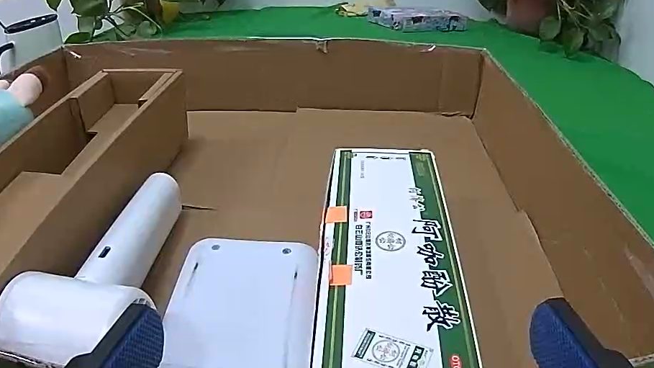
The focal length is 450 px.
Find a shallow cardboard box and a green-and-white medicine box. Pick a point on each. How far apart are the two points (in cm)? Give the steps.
Shallow cardboard box: pixel (618, 253), depth ~ 17.3 cm
Green-and-white medicine box: pixel (395, 268), depth ~ 18.5 cm
Difference in the image plane ~ 10.3 cm
Depth difference = 18.5 - 17.3 = 1.2 cm
Straight-line distance = sqrt(difference in the image plane**2 + depth difference**2) = sqrt(10.3**2 + 1.2**2) = 10.4 cm
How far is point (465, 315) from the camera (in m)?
0.164
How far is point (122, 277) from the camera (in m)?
0.179
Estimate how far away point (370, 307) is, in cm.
16.8
